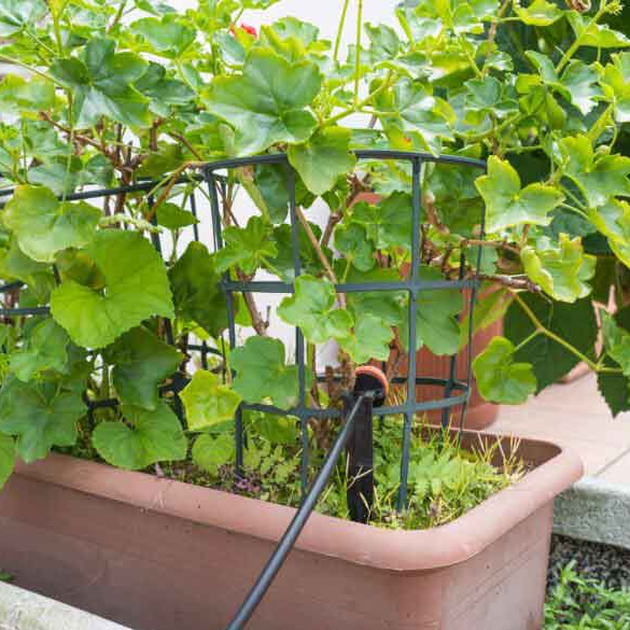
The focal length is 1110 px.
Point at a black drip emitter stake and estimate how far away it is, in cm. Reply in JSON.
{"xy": [363, 443], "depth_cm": 74.8}
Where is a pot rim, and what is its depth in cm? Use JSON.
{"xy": [278, 515], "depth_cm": 73.8}
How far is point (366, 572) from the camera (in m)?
0.713
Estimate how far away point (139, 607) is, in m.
0.834
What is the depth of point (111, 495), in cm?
81.0
